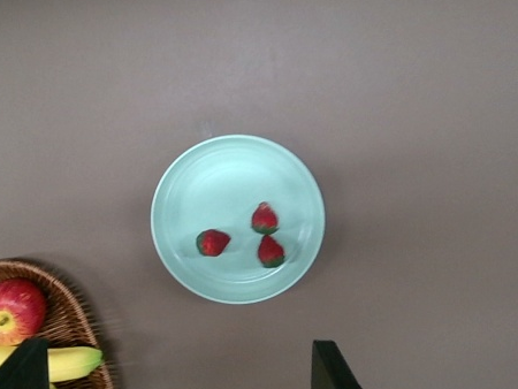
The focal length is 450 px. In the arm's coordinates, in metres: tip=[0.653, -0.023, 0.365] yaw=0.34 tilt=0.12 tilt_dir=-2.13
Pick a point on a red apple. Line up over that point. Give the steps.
Red apple: at (10, 309)
Spot straight below the gripper: (229, 183)
Error right in the image: about -0.245 m
Error up in the image: about -0.132 m
Image right, in the arm's axes = (cos(yaw), sin(yaw)) = (cos(0.34), sin(0.34)) = (0.943, 0.333)
Image up, in the arm's axes = (-sin(yaw), cos(yaw)) = (-0.333, 0.943)
Move = error right * image right + error up * image up = -0.245 * (0.943, 0.333) + (-0.132) * (-0.333, 0.943) = (-0.187, -0.206) m
Goal = tip + move = (0.653, -0.023) + (-0.187, -0.206) = (0.466, -0.229) m
Distance to move = sqrt((-0.187)^2 + (-0.206)^2) = 0.278 m
Lined up to begin with (within 0.02 m)? 0.278 >= 0.02, so no
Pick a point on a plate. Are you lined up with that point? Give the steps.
Plate: at (218, 182)
Spot straight below the gripper: (229, 183)
Error right in the image: about -0.013 m
Error up in the image: about 0.002 m
Image right, in the arm's axes = (cos(yaw), sin(yaw)) = (cos(0.34), sin(0.34)) = (0.943, 0.333)
Image up, in the arm's axes = (-sin(yaw), cos(yaw)) = (-0.333, 0.943)
Move = error right * image right + error up * image up = -0.013 * (0.943, 0.333) + 0.002 * (-0.333, 0.943) = (-0.013, -0.002) m
Goal = tip + move = (0.653, -0.023) + (-0.013, -0.002) = (0.640, -0.025) m
Distance to move = sqrt((-0.013)^2 + (-0.002)^2) = 0.013 m
Lined up (within 0.02 m)? 0.013 < 0.02, so yes
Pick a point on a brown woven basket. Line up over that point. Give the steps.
Brown woven basket: at (69, 326)
Spot straight below the gripper: (229, 183)
Error right in the image: about -0.201 m
Error up in the image: about -0.179 m
Image right, in the arm's axes = (cos(yaw), sin(yaw)) = (cos(0.34), sin(0.34)) = (0.943, 0.333)
Image up, in the arm's axes = (-sin(yaw), cos(yaw)) = (-0.333, 0.943)
Move = error right * image right + error up * image up = -0.201 * (0.943, 0.333) + (-0.179) * (-0.333, 0.943) = (-0.130, -0.236) m
Goal = tip + move = (0.653, -0.023) + (-0.130, -0.236) = (0.523, -0.259) m
Distance to move = sqrt((-0.130)^2 + (-0.236)^2) = 0.269 m
Lined up to begin with (within 0.02 m)? 0.269 >= 0.02, so no
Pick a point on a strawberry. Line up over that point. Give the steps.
Strawberry: at (271, 253)
Spot straight below the gripper: (229, 183)
Error right in the image: about 0.048 m
Error up in the image: about -0.076 m
Image right, in the arm's axes = (cos(yaw), sin(yaw)) = (cos(0.34), sin(0.34)) = (0.943, 0.333)
Image up, in the arm's axes = (-sin(yaw), cos(yaw)) = (-0.333, 0.943)
Move = error right * image right + error up * image up = 0.048 * (0.943, 0.333) + (-0.076) * (-0.333, 0.943) = (0.071, -0.056) m
Goal = tip + move = (0.653, -0.023) + (0.071, -0.056) = (0.724, -0.079) m
Distance to move = sqrt(0.071^2 + (-0.056)^2) = 0.090 m
Lined up to begin with (within 0.02 m)? 0.090 >= 0.02, so no
